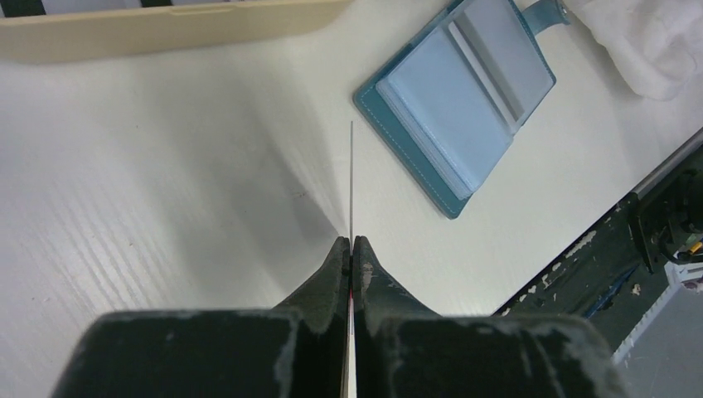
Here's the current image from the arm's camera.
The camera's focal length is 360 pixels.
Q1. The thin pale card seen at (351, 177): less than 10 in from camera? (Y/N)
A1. Y.

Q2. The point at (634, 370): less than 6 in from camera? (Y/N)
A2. N.

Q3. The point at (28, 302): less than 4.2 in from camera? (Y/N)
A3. N.

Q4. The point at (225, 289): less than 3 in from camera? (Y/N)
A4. N.

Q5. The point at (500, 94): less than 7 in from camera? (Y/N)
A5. N.

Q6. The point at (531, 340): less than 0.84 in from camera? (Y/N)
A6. N.

